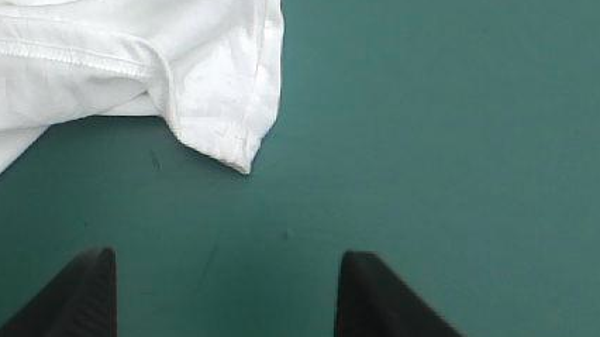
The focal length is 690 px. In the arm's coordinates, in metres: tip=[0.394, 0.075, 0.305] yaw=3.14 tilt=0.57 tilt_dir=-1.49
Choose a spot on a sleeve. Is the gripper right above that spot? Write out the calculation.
Sleeve: pixel (220, 51)
Spot straight below the gripper: (242, 277)
Error right in the picture ≈ -0.013 m
Error up in the picture ≈ 0.113 m
Picture right, in the arm's axes = (cos(yaw), sin(yaw)) = (cos(3.14), sin(3.14)) = (-1.000, 0.002)
Picture up, in the arm's axes = (-sin(yaw), cos(yaw)) = (-0.002, -1.000)
Move = error right × picture right + error up × picture up = -0.013 × (-1.000, 0.002) + 0.113 × (-0.002, -1.000) = (0.013, -0.113) m
New position = tip + move = (0.394, 0.075) + (0.013, -0.113) = (0.407, -0.038) m
Distance to move = √(0.013² + (-0.113)²) = 0.114 m
Lined up (within 0.02 m)? 0.114 ≥ 0.02, so no
